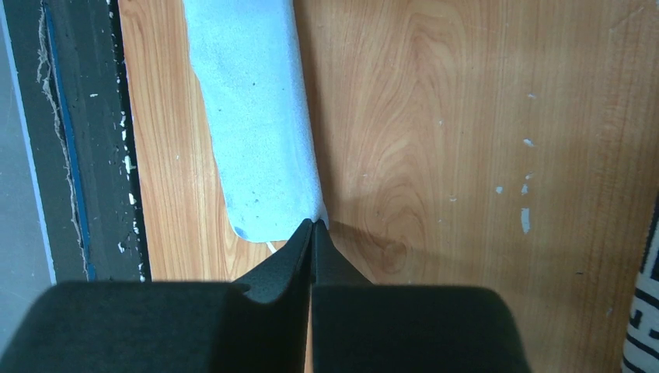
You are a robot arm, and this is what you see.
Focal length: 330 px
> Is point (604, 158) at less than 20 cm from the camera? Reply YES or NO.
YES
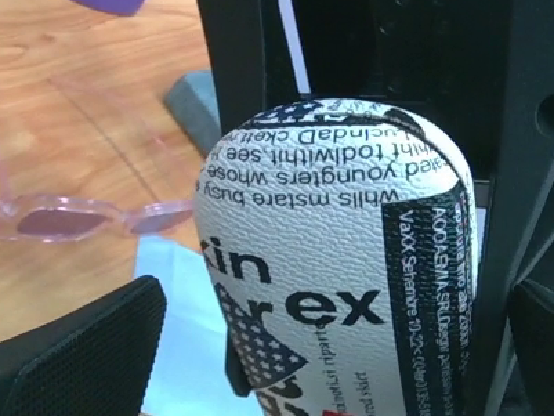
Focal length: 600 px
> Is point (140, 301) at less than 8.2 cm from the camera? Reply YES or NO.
NO
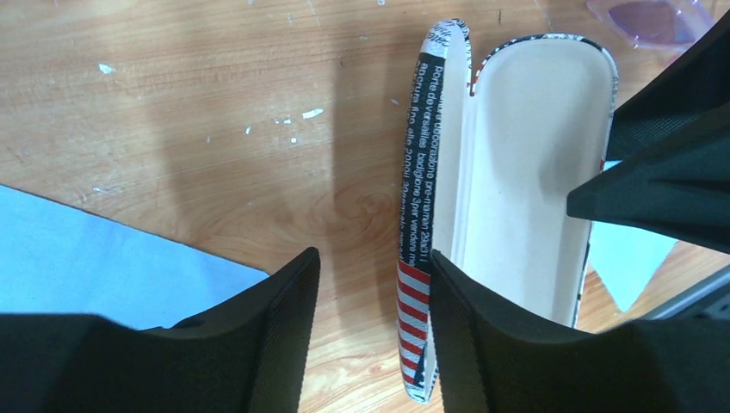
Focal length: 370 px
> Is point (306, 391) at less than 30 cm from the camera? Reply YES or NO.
YES
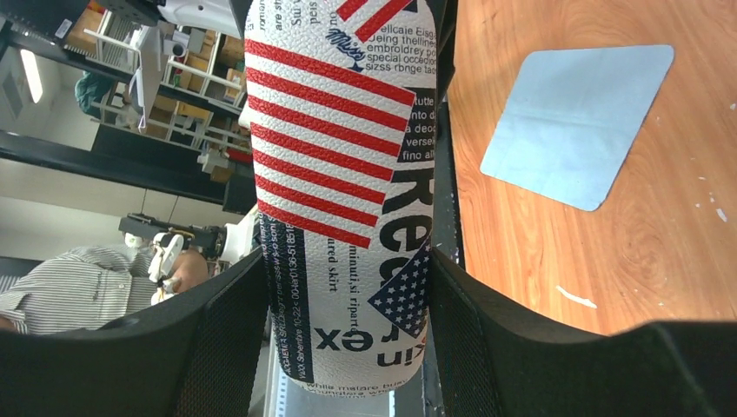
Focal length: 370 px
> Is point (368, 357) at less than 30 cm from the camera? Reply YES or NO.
YES
